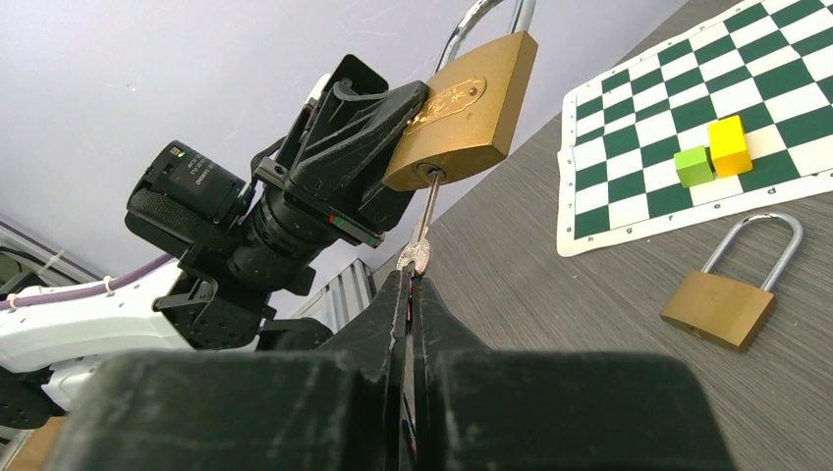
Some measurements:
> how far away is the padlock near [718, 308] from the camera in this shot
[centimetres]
29.5
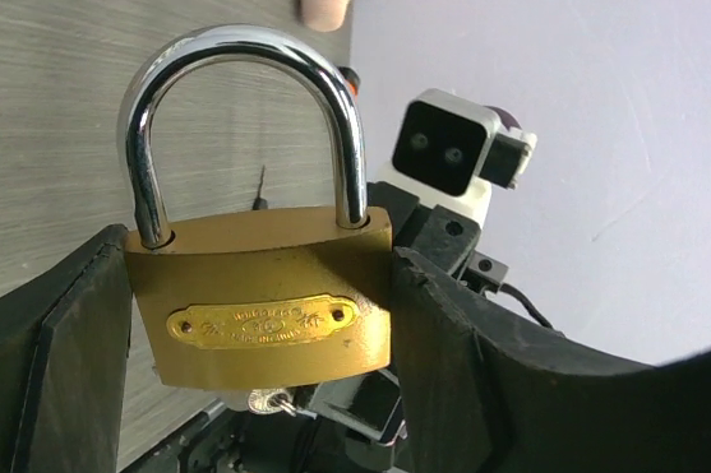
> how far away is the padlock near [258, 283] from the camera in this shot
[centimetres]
12.9
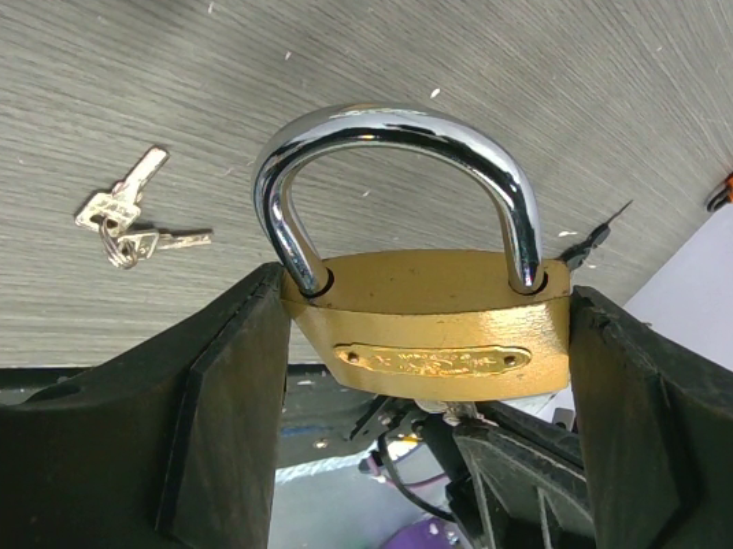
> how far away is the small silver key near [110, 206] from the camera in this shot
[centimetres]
21.9
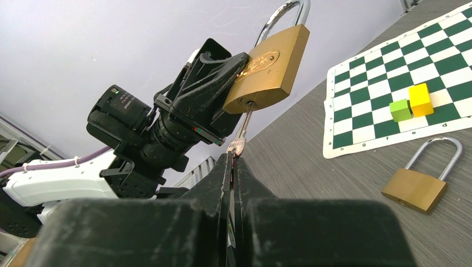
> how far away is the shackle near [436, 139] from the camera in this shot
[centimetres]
33.5
